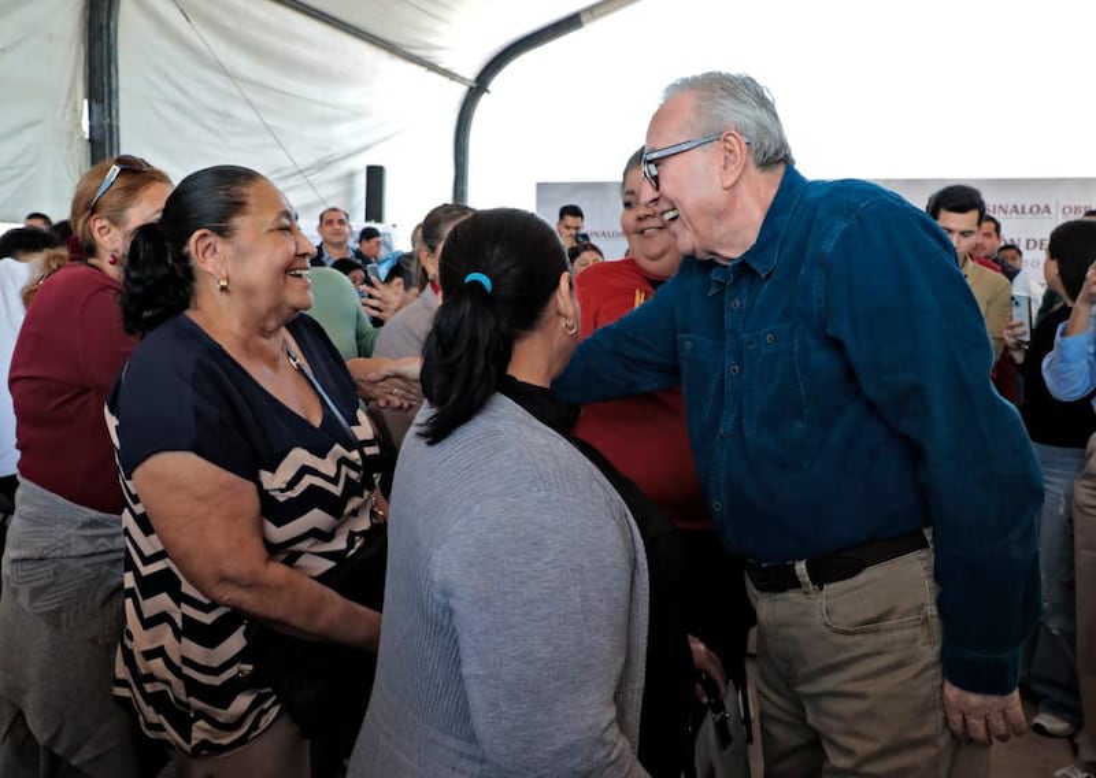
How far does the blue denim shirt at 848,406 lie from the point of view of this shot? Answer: 1754 mm
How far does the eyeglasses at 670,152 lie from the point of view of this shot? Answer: 1842 mm
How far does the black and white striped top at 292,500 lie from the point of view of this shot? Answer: 1890 mm
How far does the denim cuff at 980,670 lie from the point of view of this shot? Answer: 1739 mm
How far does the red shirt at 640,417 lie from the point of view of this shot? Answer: 2308 mm
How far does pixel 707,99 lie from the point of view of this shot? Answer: 1831 mm
